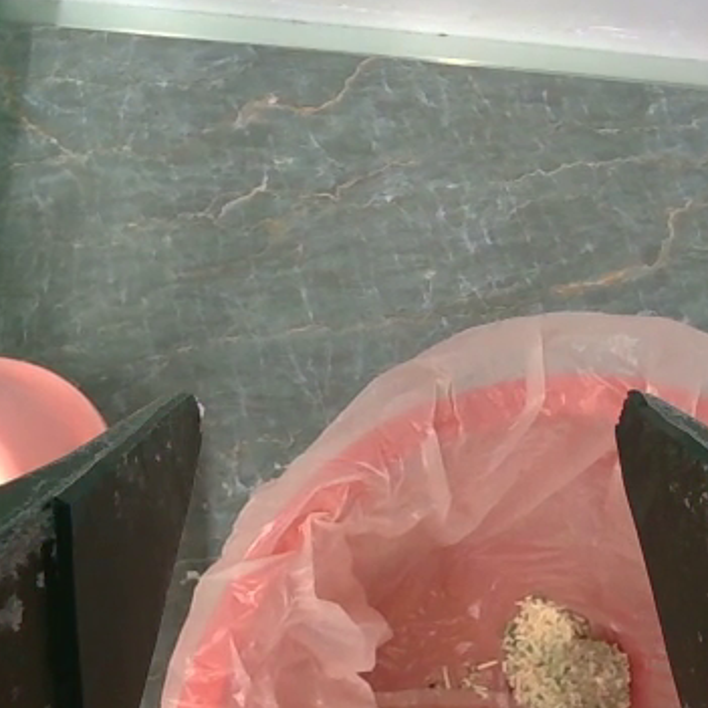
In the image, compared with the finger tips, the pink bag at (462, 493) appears lower.
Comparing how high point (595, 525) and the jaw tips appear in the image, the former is lower.
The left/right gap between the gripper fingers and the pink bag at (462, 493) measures 0.02 m to the right.
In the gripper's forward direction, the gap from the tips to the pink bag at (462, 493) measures 0.05 m.
